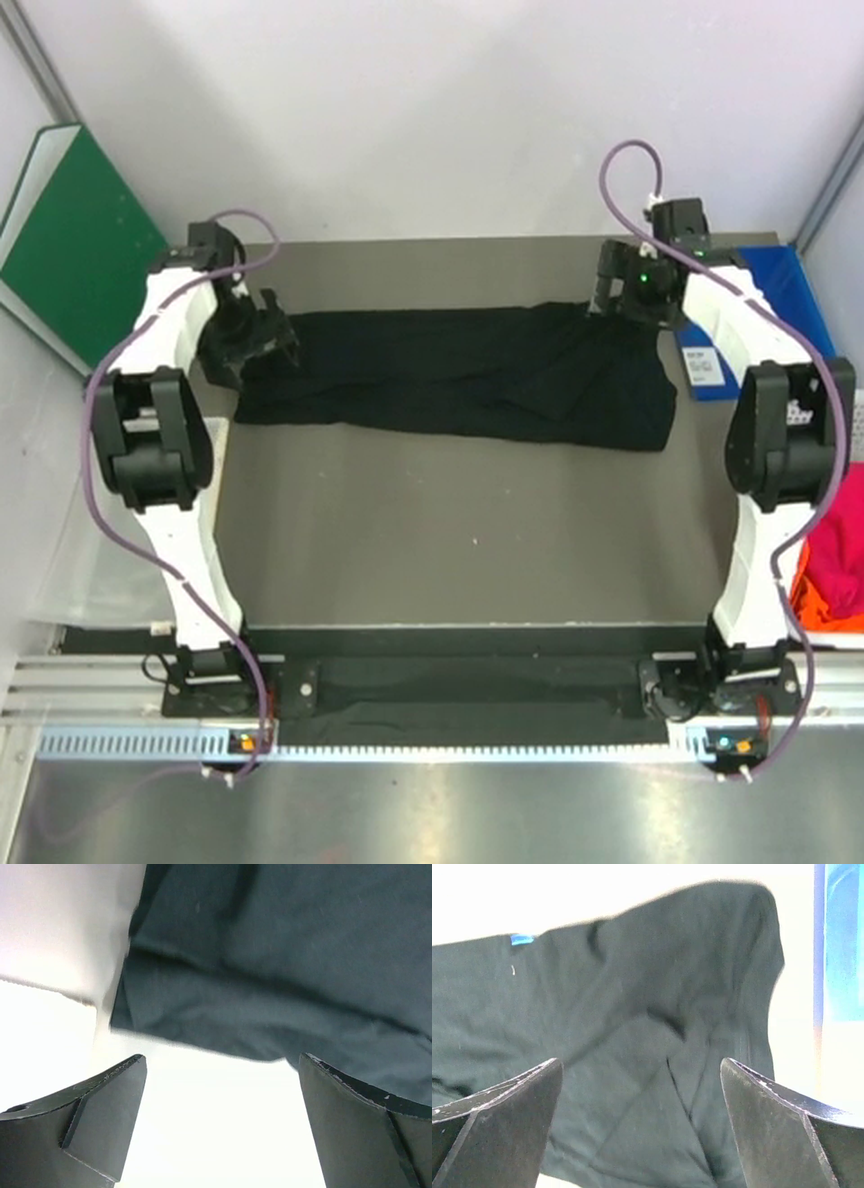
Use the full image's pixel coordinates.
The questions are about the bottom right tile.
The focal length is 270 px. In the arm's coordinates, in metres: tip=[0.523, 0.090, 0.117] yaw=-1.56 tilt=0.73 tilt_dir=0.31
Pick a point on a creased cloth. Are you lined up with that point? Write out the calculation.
Creased cloth: at (634, 1066)
Spot straight below the gripper: (667, 1033)
Error right in the image ≈ -0.030 m
Error up in the image ≈ -0.035 m
Image right, in the arm's axes = (cos(yaw), sin(yaw)) = (cos(-1.56), sin(-1.56)) = (0.011, -1.000)
Image up, in the arm's axes = (-sin(yaw), cos(yaw)) = (1.000, 0.011)
Move = error right · image right + error up · image up = -0.030 · (0.011, -1.000) + (-0.035) · (1.000, 0.011) = (-0.035, 0.030) m
Goal = tip + move = (0.523, 0.090) + (-0.035, 0.030) = (0.488, 0.120) m
Length of the move = √((-0.035)² + 0.030²) = 0.046 m
Lined up (within 0.02 m)? 0.046 ≥ 0.02, so no
